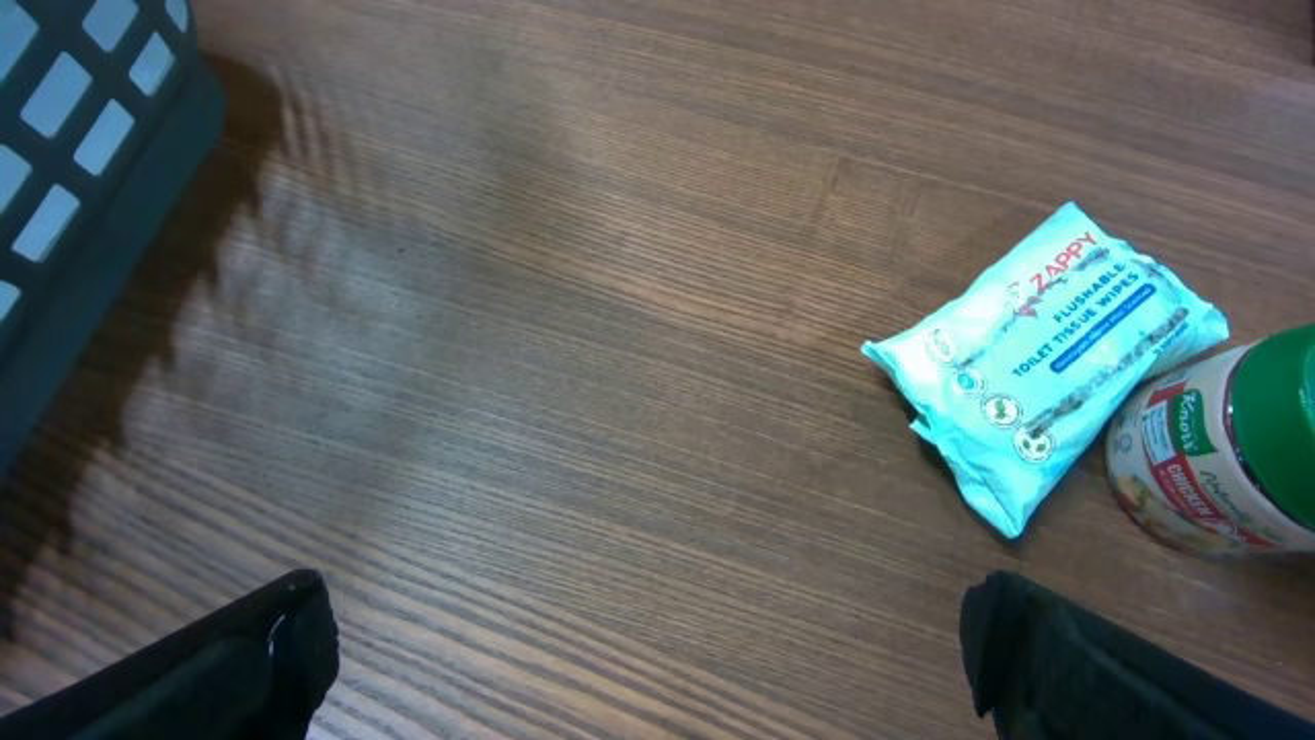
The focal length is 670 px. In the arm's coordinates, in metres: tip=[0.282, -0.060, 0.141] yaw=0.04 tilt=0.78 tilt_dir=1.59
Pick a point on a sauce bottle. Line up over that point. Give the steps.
Sauce bottle: at (1213, 432)
Where the gripper would land: (644, 603)
Error right in the picture ≈ 0.175 m
Error up in the picture ≈ 0.051 m
Picture right, in the arm's axes = (cos(yaw), sin(yaw)) = (cos(0.04), sin(0.04)) = (0.999, 0.040)
Picture up, in the arm's axes = (-sin(yaw), cos(yaw)) = (-0.040, 0.999)
Move = error right × picture right + error up × picture up = 0.175 × (0.999, 0.040) + 0.051 × (-0.040, 0.999) = (0.173, 0.058) m
Target = tip + move = (0.282, -0.060) + (0.173, 0.058) = (0.455, -0.002) m
Length of the move = √(0.173² + 0.058²) = 0.182 m
Lined up before moving (within 0.02 m)? 0.182 ≥ 0.02, so no
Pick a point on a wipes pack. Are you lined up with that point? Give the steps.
Wipes pack: at (1016, 368)
Where the gripper would land: (644, 603)
Error right in the picture ≈ 0.135 m
Error up in the picture ≈ 0.082 m
Picture right, in the arm's axes = (cos(yaw), sin(yaw)) = (cos(0.04), sin(0.04)) = (0.999, 0.040)
Picture up, in the arm's axes = (-sin(yaw), cos(yaw)) = (-0.040, 0.999)
Move = error right × picture right + error up × picture up = 0.135 × (0.999, 0.040) + 0.082 × (-0.040, 0.999) = (0.132, 0.087) m
Target = tip + move = (0.282, -0.060) + (0.132, 0.087) = (0.414, 0.027) m
Length of the move = √(0.132² + 0.087²) = 0.158 m
Lined up (within 0.02 m)? 0.158 ≥ 0.02, so no
